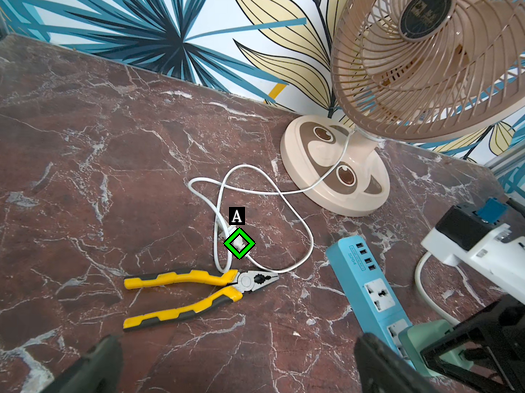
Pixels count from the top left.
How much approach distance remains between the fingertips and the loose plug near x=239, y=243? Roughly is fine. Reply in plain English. Still 8 inches.
